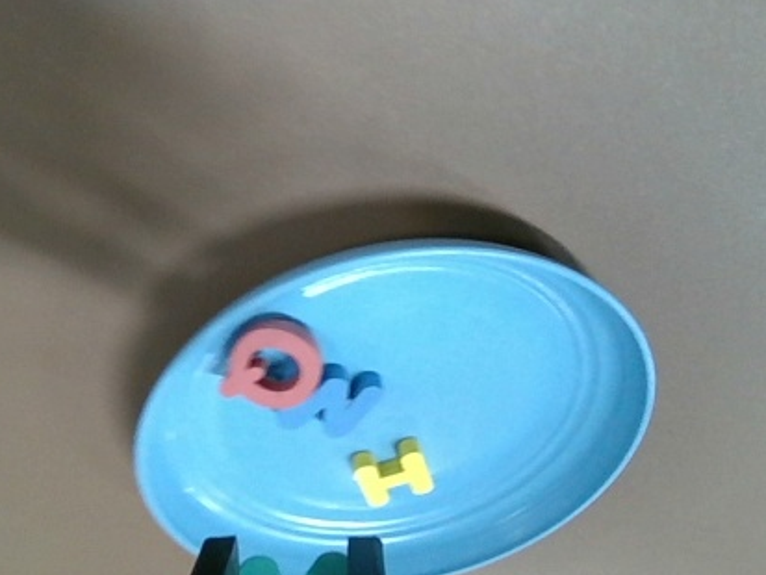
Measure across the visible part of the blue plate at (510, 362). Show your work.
Actual span ≈ 18.8 cm
Edge pixels: (143, 412), (650, 412)
Apparent span = 650 − 143 = 507 px
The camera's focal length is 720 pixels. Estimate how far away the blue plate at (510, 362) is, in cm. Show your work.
Distance from the camera = focal length × actual span / apparent span = 720 × 18.8 / 507 = 26.7 cm
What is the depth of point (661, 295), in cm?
27.2
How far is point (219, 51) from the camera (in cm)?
19.1
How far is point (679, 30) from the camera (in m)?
0.204
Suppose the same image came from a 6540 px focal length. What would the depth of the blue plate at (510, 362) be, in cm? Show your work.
Distance from the camera = focal length × actual span / apparent span = 6540 × 18.8 / 507 = 242.5 cm
